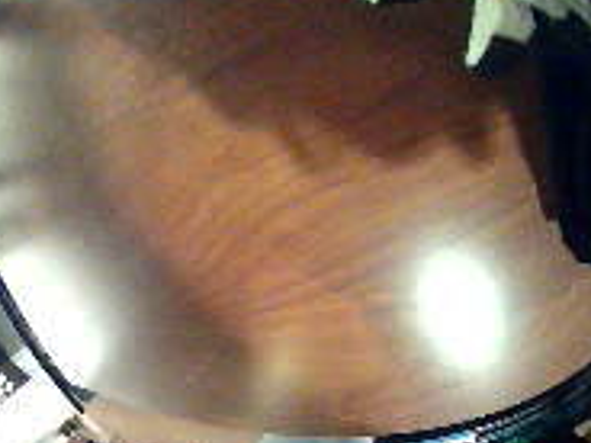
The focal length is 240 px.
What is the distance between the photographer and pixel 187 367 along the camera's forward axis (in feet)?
0.433

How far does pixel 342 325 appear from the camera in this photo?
0.330ft

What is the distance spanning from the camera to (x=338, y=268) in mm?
93

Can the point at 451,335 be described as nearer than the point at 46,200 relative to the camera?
Yes

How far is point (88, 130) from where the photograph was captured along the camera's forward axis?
0.093 metres

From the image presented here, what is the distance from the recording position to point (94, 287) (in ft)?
0.423

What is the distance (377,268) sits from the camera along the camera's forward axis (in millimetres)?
90

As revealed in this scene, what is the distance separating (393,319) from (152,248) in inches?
4.66

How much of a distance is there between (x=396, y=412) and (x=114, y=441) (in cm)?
647.6

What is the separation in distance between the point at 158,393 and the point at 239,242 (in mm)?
181

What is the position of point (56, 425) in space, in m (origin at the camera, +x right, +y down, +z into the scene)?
(-6.081, 5.385, 2.795)

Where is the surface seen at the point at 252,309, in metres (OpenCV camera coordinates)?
(-0.019, 0.042, 0.107)

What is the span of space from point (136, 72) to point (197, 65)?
0.032m

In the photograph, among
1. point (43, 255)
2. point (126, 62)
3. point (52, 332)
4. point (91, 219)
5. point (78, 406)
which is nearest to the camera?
point (126, 62)

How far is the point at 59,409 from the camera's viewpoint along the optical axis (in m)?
3.040

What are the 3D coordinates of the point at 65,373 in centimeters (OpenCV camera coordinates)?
(-37.1, 25.0, 22.9)

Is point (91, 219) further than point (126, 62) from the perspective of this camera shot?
Yes

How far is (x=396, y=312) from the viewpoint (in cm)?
9.4

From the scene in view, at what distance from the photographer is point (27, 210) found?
4.90 inches

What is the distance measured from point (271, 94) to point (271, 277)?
71 millimetres

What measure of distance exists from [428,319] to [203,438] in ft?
8.651

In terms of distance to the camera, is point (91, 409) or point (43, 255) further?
point (91, 409)

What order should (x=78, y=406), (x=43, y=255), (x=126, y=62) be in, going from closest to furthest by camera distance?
(x=126, y=62)
(x=43, y=255)
(x=78, y=406)
